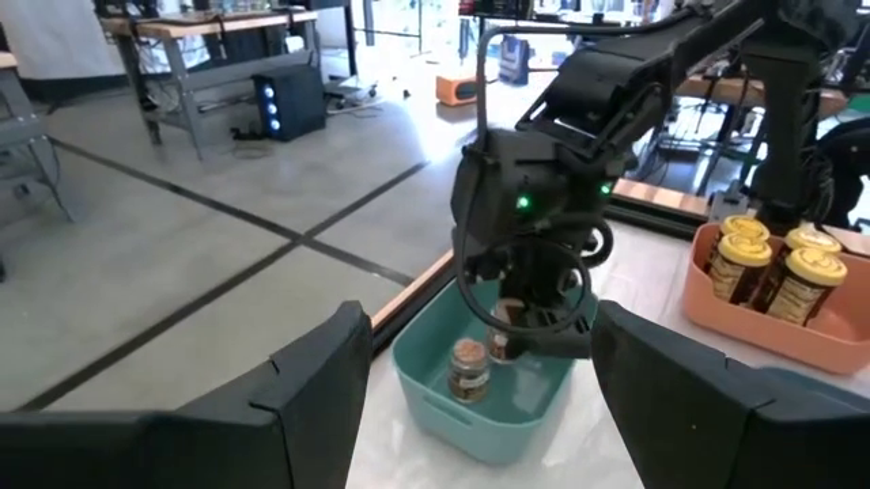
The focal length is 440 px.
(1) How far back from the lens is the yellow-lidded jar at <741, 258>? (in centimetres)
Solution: ~47.3 cm
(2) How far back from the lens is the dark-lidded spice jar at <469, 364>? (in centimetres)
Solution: ~40.4 cm
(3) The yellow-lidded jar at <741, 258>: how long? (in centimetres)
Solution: ~7.7 cm
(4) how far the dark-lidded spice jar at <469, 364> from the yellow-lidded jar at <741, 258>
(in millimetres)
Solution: ~323 mm
